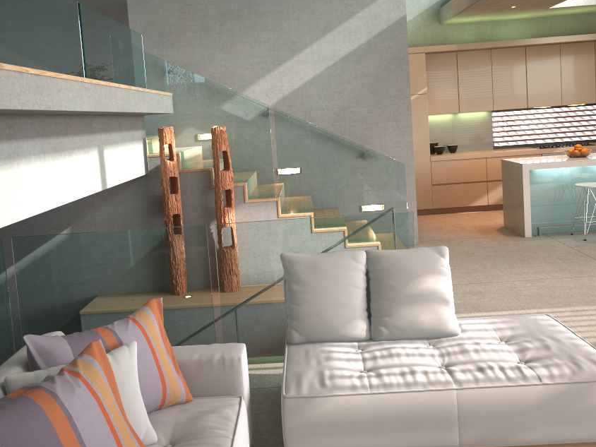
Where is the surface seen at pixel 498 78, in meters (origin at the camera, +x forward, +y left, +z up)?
(9.56, -3.09, 2.25)

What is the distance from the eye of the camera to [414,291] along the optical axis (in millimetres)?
3483

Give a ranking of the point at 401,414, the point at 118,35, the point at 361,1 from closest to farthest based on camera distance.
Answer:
the point at 401,414 → the point at 118,35 → the point at 361,1

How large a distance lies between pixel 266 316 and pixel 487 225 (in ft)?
16.9

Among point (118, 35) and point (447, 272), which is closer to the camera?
point (447, 272)

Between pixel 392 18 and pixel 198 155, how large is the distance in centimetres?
293

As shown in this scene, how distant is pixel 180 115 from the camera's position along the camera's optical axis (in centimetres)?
614

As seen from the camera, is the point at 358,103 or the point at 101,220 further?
the point at 358,103

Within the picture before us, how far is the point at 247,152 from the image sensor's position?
6.21 meters

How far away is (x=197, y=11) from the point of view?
7242 millimetres

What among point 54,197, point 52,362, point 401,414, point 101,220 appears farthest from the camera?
point 101,220

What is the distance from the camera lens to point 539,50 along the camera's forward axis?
9.49 meters

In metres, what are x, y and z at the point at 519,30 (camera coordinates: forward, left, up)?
(9.82, -3.53, 3.07)

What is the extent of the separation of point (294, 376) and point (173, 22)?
5.42 meters

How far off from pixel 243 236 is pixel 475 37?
7.19m

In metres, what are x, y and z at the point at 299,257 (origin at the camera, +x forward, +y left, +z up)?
(3.56, -0.01, -0.19)

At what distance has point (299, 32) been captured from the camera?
286 inches

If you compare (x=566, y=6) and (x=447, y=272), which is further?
(x=566, y=6)

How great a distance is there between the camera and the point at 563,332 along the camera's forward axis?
3454mm

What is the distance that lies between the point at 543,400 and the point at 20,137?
2.95 meters

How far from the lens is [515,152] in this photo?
9518mm

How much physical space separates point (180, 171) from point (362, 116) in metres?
2.46

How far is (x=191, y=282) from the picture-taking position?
13.9ft
